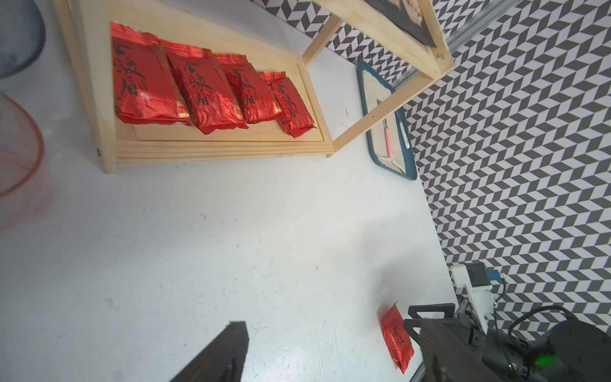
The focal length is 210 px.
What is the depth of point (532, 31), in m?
0.546
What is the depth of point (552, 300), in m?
0.556
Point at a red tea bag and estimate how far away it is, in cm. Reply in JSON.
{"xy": [149, 101], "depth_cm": 19.5}
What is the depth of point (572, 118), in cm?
51.3
